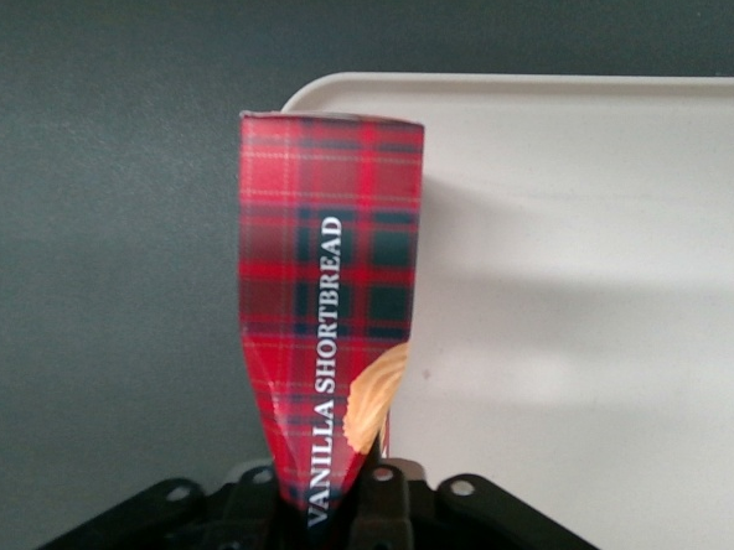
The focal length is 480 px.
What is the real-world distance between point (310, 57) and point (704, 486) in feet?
0.910

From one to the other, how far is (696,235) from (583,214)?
55 mm

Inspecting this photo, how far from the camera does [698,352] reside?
0.228 meters

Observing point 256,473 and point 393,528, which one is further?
point 256,473

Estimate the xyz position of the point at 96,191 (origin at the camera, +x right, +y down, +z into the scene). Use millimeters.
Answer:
(-121, -37, 214)

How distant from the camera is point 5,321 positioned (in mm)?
218

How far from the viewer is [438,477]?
22.9 centimetres

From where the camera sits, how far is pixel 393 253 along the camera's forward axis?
0.361ft

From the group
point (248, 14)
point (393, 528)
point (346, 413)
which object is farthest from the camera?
point (248, 14)

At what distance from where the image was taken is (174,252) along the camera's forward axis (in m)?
0.218

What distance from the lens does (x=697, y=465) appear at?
233mm

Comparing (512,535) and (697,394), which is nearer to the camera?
(512,535)

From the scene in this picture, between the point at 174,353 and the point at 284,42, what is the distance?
14.9cm

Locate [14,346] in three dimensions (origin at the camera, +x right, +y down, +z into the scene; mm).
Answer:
(-163, 33, 219)

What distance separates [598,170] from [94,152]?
227 millimetres

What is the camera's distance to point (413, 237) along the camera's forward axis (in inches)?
4.36

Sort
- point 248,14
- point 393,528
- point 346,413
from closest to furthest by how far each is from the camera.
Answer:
point 393,528, point 346,413, point 248,14

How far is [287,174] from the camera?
4.20 inches

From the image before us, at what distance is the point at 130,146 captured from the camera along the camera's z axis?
213 millimetres

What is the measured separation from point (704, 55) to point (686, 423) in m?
0.171

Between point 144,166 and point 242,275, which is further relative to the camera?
point 144,166

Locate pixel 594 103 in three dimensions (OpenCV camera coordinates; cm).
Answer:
(10.3, -7.7, 21.7)

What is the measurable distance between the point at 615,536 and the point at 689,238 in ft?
0.492
